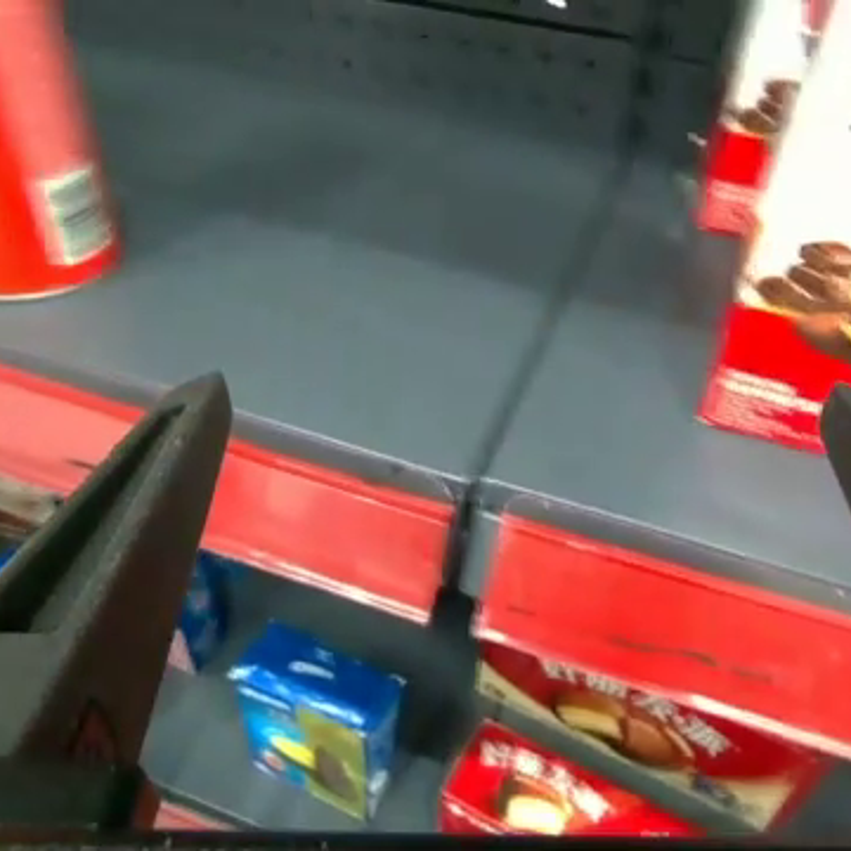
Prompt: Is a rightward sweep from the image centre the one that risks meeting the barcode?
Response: No.

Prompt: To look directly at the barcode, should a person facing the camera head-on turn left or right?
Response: Right.

